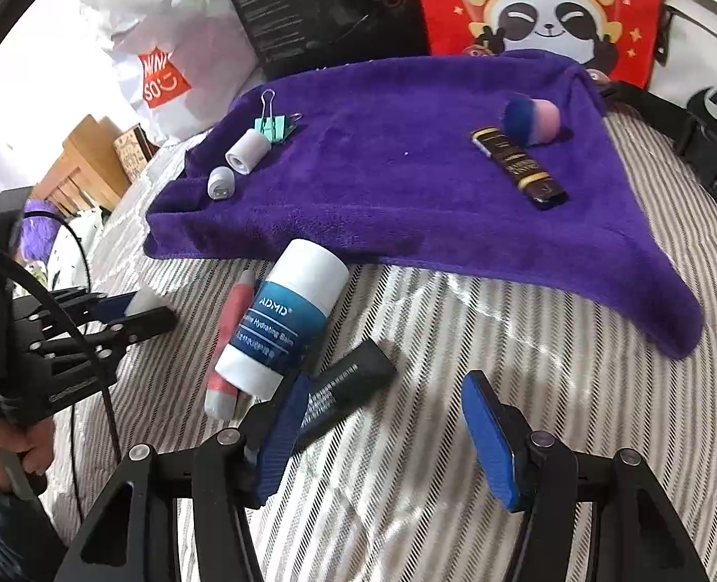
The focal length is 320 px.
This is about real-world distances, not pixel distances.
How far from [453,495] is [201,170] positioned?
0.301 m

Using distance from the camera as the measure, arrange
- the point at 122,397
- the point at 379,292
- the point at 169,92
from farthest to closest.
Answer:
the point at 169,92
the point at 122,397
the point at 379,292

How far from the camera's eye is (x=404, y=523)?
0.107 metres

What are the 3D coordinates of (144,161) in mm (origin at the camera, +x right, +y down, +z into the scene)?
(-561, -333, 636)

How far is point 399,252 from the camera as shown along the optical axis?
0.508ft

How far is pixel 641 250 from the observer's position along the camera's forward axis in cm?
9.4

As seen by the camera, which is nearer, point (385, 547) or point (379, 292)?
point (385, 547)

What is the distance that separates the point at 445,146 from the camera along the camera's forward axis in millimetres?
202

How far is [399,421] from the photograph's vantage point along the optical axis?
0.130 metres

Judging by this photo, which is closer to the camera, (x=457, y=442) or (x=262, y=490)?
(x=262, y=490)

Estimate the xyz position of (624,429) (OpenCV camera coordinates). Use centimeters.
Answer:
(11.6, 6.2, 9.3)

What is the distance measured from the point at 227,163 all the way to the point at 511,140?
0.250m

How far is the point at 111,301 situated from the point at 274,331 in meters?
0.153

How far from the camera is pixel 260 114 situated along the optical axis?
0.981 feet

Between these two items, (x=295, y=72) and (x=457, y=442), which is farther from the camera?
(x=295, y=72)

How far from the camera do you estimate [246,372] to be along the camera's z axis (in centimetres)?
12.9

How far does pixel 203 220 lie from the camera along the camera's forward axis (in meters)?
0.188

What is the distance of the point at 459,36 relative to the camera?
0.708 feet

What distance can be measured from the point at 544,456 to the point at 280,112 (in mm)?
356

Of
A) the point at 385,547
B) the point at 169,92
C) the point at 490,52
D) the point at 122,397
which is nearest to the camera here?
the point at 385,547

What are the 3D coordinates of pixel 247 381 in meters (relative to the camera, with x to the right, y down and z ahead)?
(-0.049, 0.039, 0.128)

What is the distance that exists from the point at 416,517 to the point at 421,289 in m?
0.109

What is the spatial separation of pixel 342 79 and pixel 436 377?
28.7 cm
